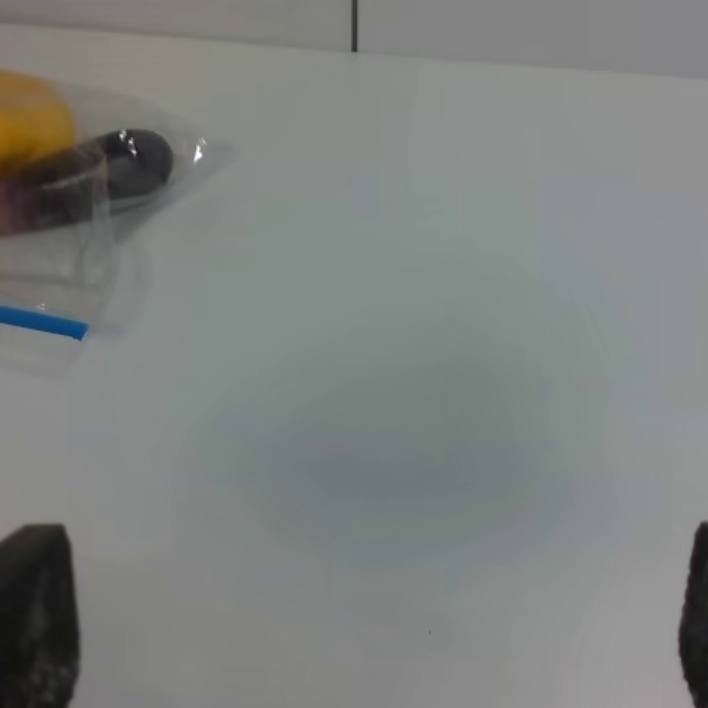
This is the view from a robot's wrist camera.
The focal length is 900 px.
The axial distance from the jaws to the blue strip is 316 mm.
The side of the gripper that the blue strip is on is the left.
